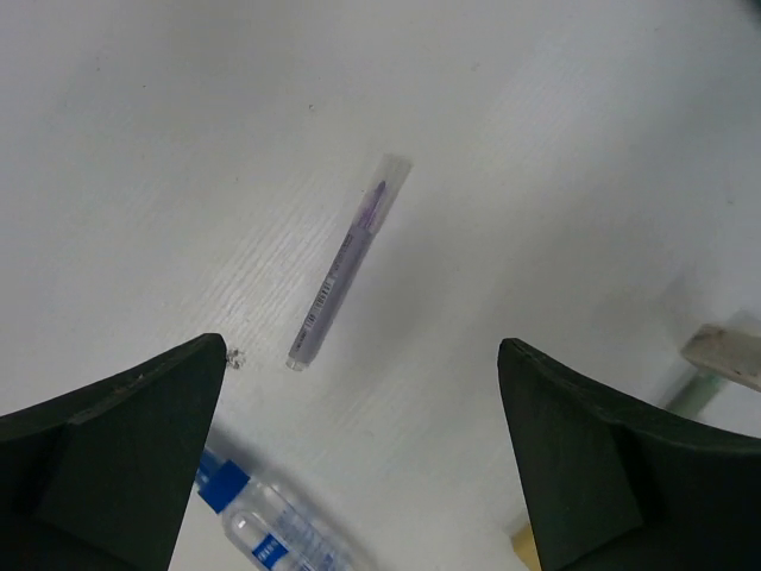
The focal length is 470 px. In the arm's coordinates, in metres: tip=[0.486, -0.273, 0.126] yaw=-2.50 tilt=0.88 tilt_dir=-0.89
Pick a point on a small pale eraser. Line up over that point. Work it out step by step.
Small pale eraser: at (725, 351)
Where the gripper would land: (373, 324)
Offset right in the image ≈ 0.164 m
Offset up in the image ≈ -0.010 m
Image right, in the arm's axes = (cos(yaw), sin(yaw)) = (cos(-2.50), sin(-2.50)) = (-0.801, -0.598)
Image up, in the arm's axes = (-sin(yaw), cos(yaw)) = (0.598, -0.801)
Move = offset right × image right + offset up × image up = 0.164 × (-0.801, -0.598) + (-0.010) × (0.598, -0.801) = (-0.137, -0.090) m
Target = tip + move = (0.486, -0.273) + (-0.137, -0.090) = (0.349, -0.363) m
Length of the move = √((-0.137)² + (-0.090)²) = 0.164 m
Lined up to begin with (within 0.02 m)? 0.164 ≥ 0.02, so no
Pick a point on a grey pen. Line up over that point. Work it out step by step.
Grey pen: at (392, 171)
Where the gripper would land: (373, 324)
Offset right in the image ≈ 0.009 m
Offset up in the image ≈ 0.078 m
Image right, in the arm's axes = (cos(yaw), sin(yaw)) = (cos(-2.50), sin(-2.50)) = (-0.801, -0.598)
Image up, in the arm's axes = (-sin(yaw), cos(yaw)) = (0.598, -0.801)
Move = offset right × image right + offset up × image up = 0.009 × (-0.801, -0.598) + 0.078 × (0.598, -0.801) = (0.039, -0.068) m
Target = tip + move = (0.486, -0.273) + (0.039, -0.068) = (0.525, -0.341) m
Length of the move = √(0.039² + (-0.068)²) = 0.078 m
Lined up to begin with (within 0.02 m)? 0.078 ≥ 0.02, so no
